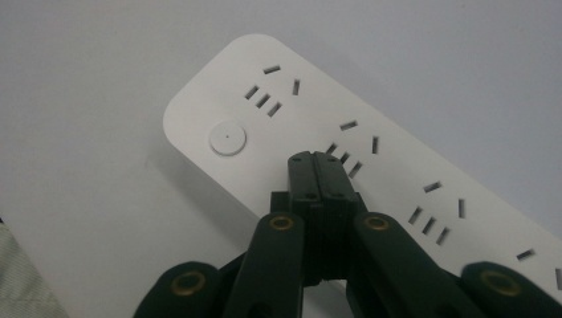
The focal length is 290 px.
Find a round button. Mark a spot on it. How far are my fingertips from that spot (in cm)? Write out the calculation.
Where the fingertips would meet: pixel (303, 175), depth ≈ 11.2 cm
Round button: pixel (227, 139), depth ≈ 11.7 cm
Ahead = object depth − fingertip depth = 11.7 − 11.2 = 0.5 cm
Right of the fingertips ≈ -3.0 cm
Down from the fingertips ≈ -1.4 cm
Total distance = √(ahead² + right² + down²) = √(0.5² + (-3.0)² + (-1.4)²) = 3.3 cm
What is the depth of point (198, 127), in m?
0.120
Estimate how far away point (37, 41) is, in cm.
16.2
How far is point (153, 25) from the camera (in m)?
0.169
